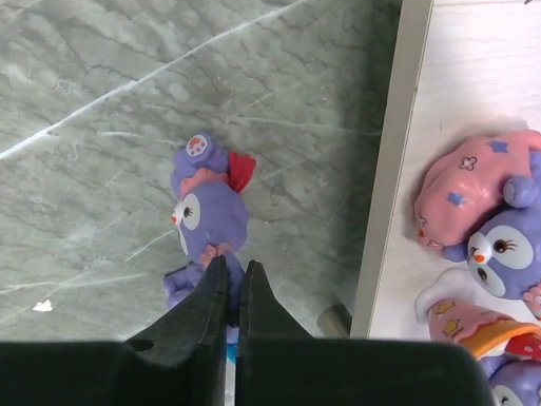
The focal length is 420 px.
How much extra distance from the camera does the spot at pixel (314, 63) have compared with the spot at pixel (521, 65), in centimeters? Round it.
4

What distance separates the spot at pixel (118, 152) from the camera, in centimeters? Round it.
19

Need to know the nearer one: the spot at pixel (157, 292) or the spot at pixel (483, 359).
spot at pixel (483, 359)

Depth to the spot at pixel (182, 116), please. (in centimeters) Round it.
19

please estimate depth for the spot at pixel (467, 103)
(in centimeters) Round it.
16

